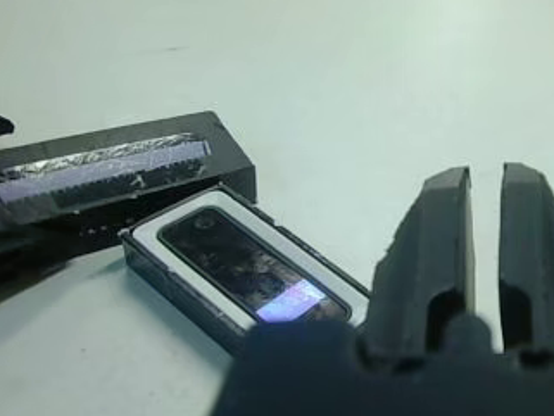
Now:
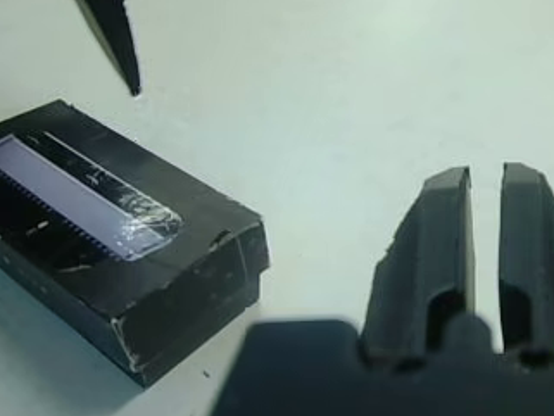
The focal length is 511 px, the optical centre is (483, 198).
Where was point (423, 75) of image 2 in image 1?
[501, 125]
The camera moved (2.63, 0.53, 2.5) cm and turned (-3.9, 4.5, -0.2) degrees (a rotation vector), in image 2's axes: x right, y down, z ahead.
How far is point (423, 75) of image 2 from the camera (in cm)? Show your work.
Match in image 1: (501, 125)
Lens distortion: small
Corrected for the turn = (501, 125) rotated by (3.9, -4.5, 0.2) degrees = (461, 89)
Shift in x = 461 - 423 = 38 px
Pixels from centre = 461 - 483 = -22 px
Depth = (focal length × move right - pixels from centre × move ahead) / shift = (511 × 2.63 - (-22) × 2.5) / 38 = (1343.93 - (-55)) / 38 = 1398.93 / 38 = 36.8 cm
